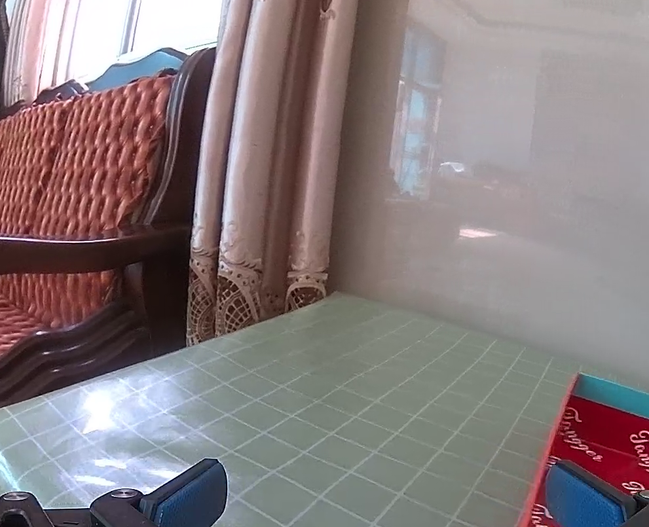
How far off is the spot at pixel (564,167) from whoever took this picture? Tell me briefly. The depth of the spot at pixel (564,167) is 0.566 meters.
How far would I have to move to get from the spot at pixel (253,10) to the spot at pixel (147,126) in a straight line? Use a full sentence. The estimated distance from the spot at pixel (147,126) to the spot at pixel (253,10) is 0.296 meters.
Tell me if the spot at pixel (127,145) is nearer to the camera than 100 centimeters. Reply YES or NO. YES.
